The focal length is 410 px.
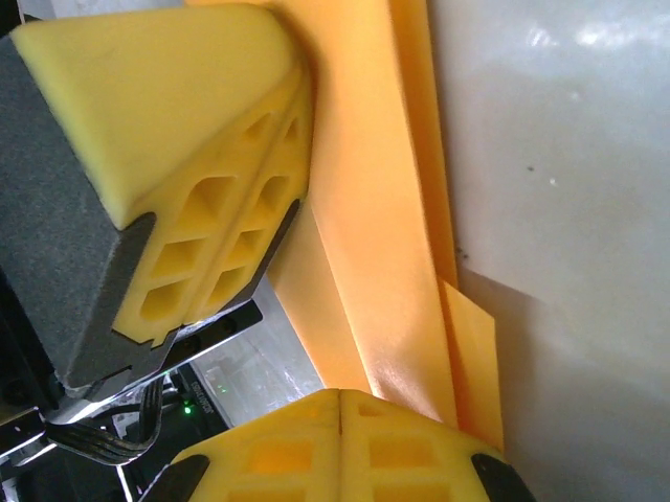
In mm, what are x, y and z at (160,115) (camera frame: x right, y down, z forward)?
(-25, -20, 59)

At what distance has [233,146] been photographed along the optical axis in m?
0.065

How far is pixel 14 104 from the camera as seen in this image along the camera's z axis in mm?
62

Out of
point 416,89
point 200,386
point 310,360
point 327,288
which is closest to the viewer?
point 416,89

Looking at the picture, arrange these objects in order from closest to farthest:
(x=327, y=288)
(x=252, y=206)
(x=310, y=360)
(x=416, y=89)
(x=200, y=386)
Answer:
(x=416, y=89) → (x=252, y=206) → (x=327, y=288) → (x=310, y=360) → (x=200, y=386)

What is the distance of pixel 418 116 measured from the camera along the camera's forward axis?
0.061 metres

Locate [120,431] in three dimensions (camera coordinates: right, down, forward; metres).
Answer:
(-0.183, 0.151, 0.349)

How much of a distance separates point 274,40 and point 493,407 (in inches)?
2.84

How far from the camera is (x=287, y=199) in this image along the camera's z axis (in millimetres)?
89

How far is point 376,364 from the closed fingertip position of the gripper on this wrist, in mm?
14

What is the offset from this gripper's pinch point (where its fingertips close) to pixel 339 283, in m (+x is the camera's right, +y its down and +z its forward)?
(0.000, -0.029, 0.003)

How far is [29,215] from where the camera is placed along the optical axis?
6.5 centimetres

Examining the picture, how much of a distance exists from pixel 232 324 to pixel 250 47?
87 millimetres

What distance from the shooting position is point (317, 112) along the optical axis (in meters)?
0.077

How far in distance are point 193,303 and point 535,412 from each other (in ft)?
0.220

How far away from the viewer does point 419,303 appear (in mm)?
74

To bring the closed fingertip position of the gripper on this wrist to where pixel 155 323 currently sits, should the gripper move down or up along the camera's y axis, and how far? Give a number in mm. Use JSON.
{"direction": "up", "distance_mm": 22}

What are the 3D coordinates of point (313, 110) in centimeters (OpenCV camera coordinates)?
(-0.4, -2.7, 7.8)

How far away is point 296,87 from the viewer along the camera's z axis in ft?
0.227

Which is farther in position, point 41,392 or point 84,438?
point 84,438

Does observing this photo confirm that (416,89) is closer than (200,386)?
Yes

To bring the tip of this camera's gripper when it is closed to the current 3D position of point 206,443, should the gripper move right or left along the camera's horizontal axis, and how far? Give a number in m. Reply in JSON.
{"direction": "left", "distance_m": 0.022}

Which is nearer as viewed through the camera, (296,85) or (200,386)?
(296,85)

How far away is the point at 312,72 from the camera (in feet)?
0.241

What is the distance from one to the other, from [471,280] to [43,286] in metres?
0.070

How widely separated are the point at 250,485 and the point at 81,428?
8.7cm

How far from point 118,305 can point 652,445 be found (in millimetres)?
77
